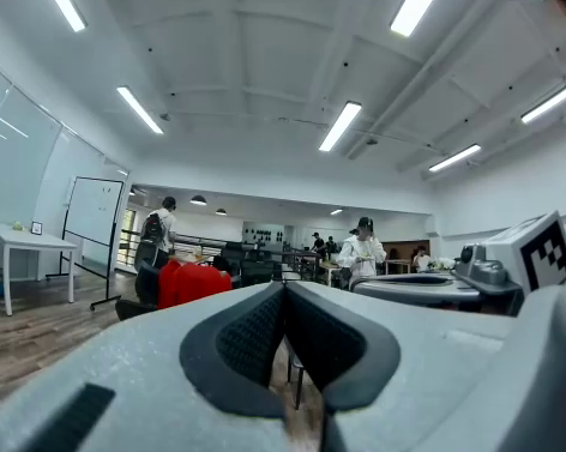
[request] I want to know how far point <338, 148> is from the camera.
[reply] Estimated at 4390 millimeters.
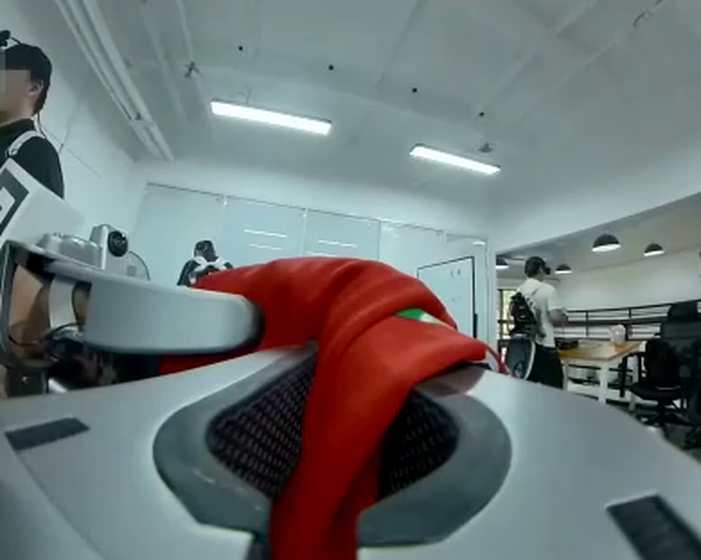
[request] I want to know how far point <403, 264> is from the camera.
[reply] Estimated at 4147 millimeters.
